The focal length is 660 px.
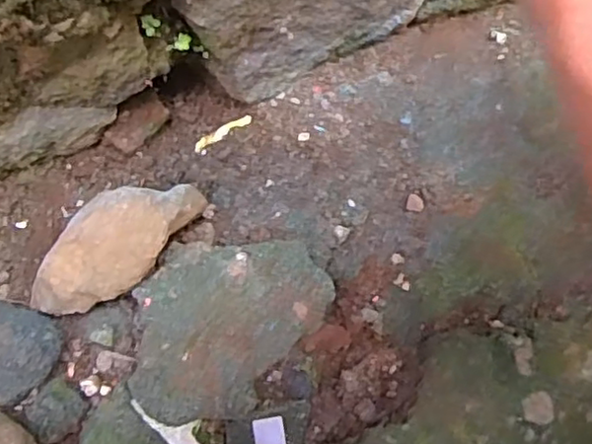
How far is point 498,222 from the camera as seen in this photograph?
0.547 meters

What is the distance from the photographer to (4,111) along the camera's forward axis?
0.464 metres

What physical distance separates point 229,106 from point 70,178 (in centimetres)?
14.8

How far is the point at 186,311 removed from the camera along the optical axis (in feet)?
1.576

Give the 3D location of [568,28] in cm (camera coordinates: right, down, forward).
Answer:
(8.7, -6.2, 21.8)

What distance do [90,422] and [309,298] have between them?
0.627 ft

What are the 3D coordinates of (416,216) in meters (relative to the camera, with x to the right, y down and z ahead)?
(0.099, -0.005, 0.553)

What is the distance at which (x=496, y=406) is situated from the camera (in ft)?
1.635

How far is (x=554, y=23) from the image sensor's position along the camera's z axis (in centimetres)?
22.2

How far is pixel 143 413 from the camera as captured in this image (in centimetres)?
48.9

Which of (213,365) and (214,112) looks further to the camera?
(214,112)

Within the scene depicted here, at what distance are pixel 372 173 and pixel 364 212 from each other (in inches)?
1.39

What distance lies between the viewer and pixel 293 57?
0.554 meters

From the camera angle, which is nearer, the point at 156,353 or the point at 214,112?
the point at 156,353

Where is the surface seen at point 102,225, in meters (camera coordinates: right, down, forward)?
(-0.136, 0.002, 0.460)

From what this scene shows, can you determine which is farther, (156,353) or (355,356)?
(355,356)

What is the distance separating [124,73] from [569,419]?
0.409m

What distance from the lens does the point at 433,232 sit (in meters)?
0.549

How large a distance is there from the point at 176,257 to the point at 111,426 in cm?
13.6

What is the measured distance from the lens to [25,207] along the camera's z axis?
536 millimetres

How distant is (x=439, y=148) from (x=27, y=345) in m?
0.364
